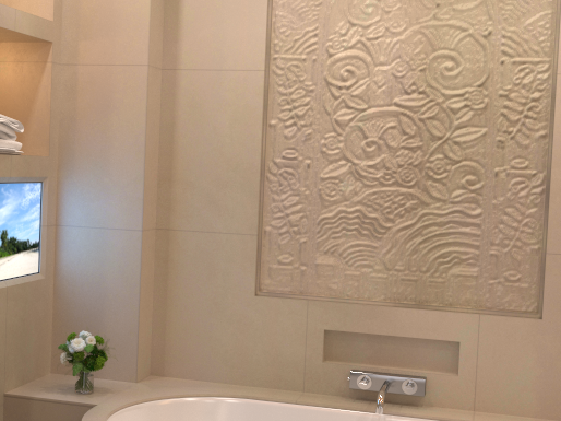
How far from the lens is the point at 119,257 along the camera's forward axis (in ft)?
12.4

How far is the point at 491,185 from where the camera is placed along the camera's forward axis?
143 inches

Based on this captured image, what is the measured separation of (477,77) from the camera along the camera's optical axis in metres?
3.62

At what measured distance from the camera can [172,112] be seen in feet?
12.7

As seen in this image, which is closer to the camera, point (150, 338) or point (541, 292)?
point (541, 292)

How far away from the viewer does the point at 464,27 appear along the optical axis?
362 cm

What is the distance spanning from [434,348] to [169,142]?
1.30 meters

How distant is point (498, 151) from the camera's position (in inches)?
142

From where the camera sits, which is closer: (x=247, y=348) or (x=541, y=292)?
(x=541, y=292)

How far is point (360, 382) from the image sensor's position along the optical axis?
364 cm

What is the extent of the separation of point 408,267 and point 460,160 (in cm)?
44

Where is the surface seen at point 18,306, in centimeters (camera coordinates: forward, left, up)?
(355, 98, -36)

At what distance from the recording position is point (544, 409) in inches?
141

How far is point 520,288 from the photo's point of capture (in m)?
3.61

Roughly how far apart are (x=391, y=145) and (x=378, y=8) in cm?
52

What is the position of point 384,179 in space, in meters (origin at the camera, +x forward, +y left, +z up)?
(3.71, -0.39, 0.12)

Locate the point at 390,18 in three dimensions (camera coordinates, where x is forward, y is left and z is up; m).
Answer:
(3.68, -0.41, 0.72)

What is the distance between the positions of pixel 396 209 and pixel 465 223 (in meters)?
0.26

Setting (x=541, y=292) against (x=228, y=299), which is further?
(x=228, y=299)

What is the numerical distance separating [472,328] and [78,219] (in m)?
1.57

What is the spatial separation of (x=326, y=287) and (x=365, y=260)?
181mm
